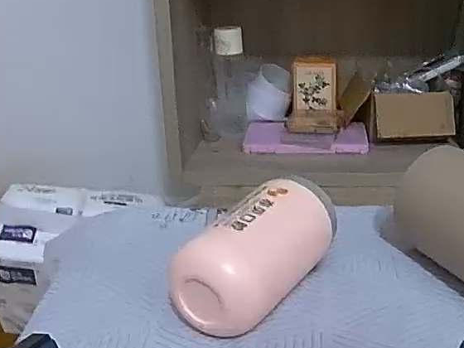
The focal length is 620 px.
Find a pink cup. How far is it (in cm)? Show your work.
Position in the image: (228, 277)
Edges: (220, 215), (286, 294)
Apparent span = sqrt((286 - 220)^2 + (294 - 215)^2) = 103 px
Physical span: about 6.0 cm
Depth = focal length * physical span / apparent span = 620 * 6.0 / 103 = 36.1 cm
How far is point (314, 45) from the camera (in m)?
1.01
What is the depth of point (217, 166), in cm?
85.1
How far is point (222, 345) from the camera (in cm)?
34.4
